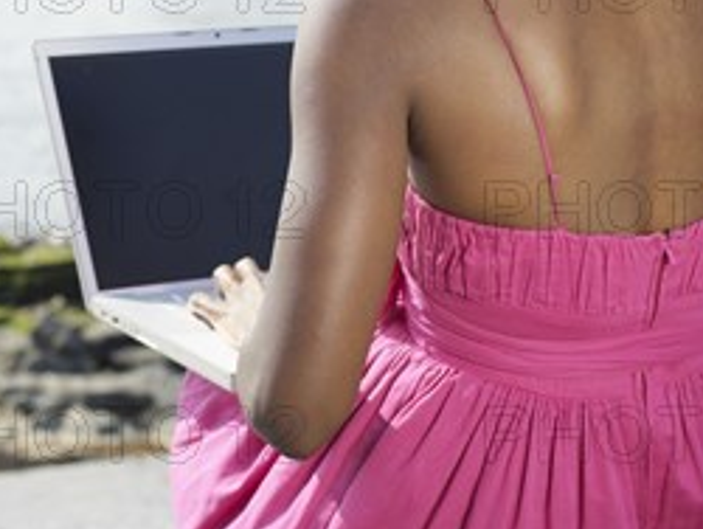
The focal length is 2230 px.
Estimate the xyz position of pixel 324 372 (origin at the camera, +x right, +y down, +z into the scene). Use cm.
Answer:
(-2, 7, 141)

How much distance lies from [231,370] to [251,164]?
12.4 inches

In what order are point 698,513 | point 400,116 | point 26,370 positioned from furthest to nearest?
point 26,370, point 698,513, point 400,116

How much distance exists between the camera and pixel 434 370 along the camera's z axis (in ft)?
4.96

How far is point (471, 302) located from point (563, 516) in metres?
0.16

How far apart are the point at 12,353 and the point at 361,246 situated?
13.3 feet

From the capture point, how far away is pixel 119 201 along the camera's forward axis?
1763 millimetres

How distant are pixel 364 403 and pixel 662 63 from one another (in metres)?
0.31

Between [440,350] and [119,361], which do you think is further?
[119,361]

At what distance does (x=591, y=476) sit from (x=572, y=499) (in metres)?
0.02

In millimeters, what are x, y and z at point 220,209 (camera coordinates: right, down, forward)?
(-106, -44, 1801)

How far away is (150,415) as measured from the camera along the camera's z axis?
4.46 meters

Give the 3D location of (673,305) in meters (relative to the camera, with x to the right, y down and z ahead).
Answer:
(0.22, 0.03, 1.53)

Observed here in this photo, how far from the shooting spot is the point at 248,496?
161 cm

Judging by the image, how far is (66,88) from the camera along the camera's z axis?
175cm

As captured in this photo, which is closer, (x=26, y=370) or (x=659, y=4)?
(x=659, y=4)

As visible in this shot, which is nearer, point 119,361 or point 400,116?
point 400,116

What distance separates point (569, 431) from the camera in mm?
1516

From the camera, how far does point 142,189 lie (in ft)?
5.80

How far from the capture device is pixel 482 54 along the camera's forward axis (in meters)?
1.37

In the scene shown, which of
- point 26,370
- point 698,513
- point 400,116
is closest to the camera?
point 400,116

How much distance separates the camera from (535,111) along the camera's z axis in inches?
54.8

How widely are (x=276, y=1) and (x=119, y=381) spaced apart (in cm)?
1431
